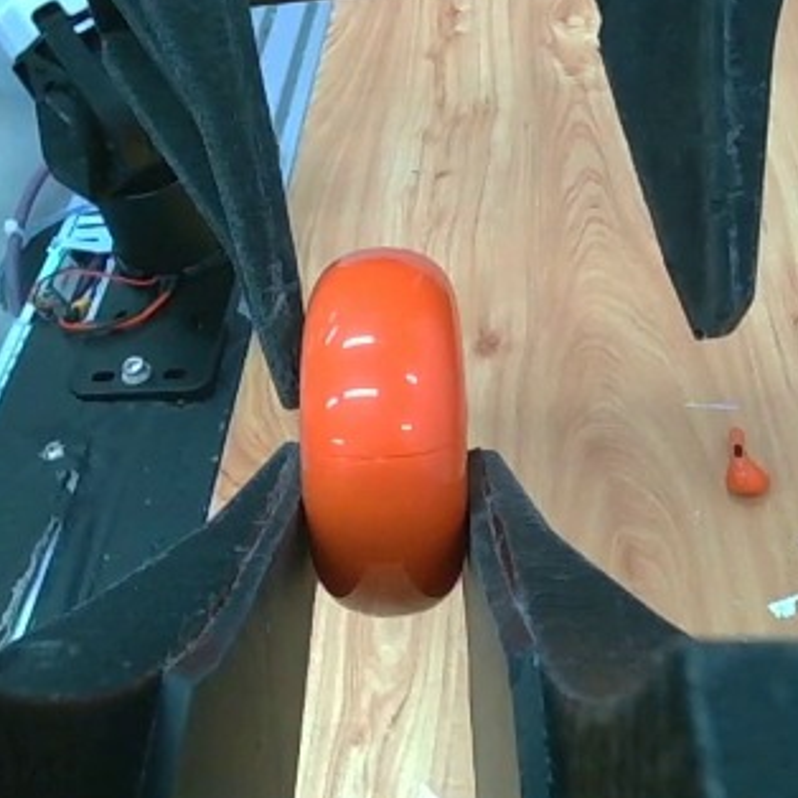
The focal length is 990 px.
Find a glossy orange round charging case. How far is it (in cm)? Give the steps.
Pixel: (382, 359)
Endpoints: (383, 250), (383, 613)
Size in pixels = 613 - 250 = 363 px
Actual size ≈ 4.6 cm
Depth = focal length * actual size / size in pixels = 990 * 4.6 / 363 = 12.5 cm
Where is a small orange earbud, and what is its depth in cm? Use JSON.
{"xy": [743, 476], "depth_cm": 37.9}
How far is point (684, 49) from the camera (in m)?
0.14
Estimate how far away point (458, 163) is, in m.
0.55
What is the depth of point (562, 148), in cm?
55.1
